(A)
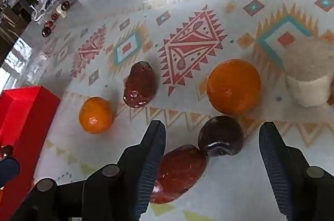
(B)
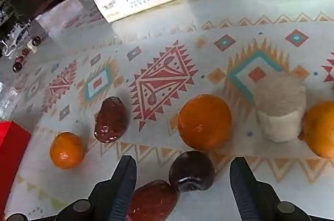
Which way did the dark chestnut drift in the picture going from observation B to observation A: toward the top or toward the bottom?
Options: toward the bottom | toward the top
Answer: toward the top
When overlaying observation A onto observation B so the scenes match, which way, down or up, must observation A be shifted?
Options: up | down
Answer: down
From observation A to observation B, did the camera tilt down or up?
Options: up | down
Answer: up
